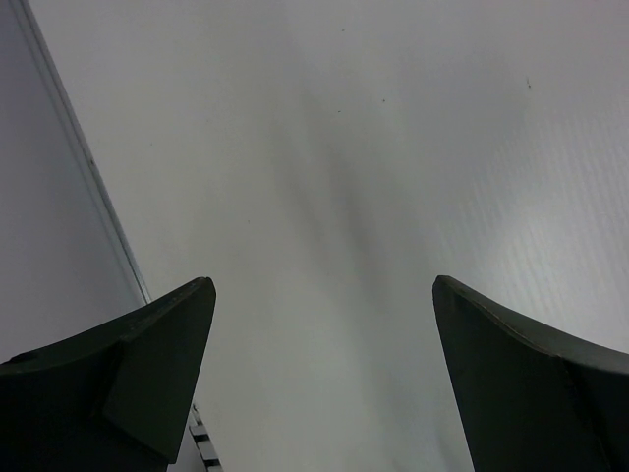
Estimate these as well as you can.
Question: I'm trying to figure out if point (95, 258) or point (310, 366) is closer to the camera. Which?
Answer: It looks like point (310, 366) is nearer.

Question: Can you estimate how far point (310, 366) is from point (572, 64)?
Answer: Close to 0.272 m.

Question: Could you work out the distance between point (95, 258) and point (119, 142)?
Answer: Just about 0.148 m.

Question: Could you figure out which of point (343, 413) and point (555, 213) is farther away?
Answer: I'd go with point (343, 413).

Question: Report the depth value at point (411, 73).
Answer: 0.244 m from the camera.

